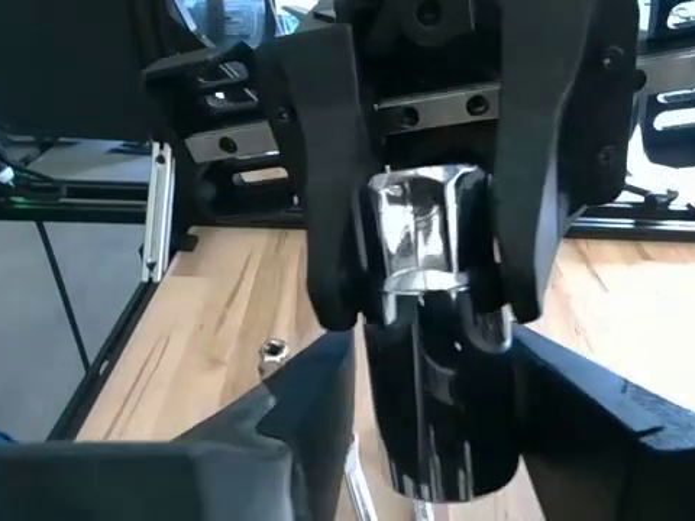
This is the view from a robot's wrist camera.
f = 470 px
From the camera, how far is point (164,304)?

19.0 in

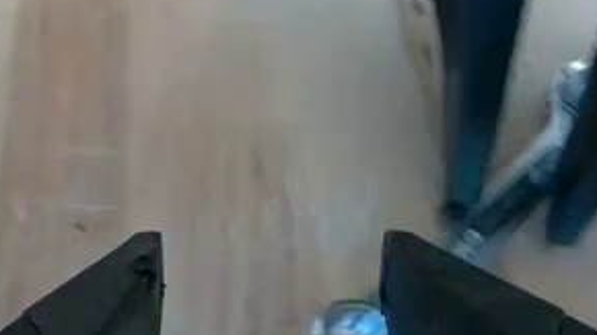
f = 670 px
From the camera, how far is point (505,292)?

3.4 in

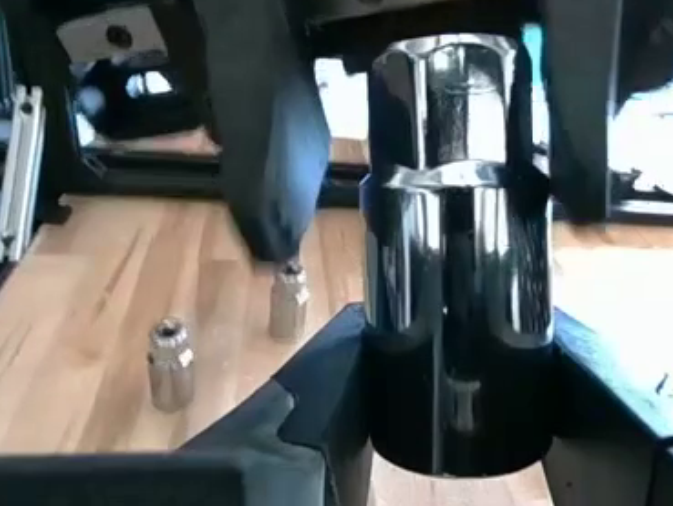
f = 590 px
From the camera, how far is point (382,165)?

3.2 in

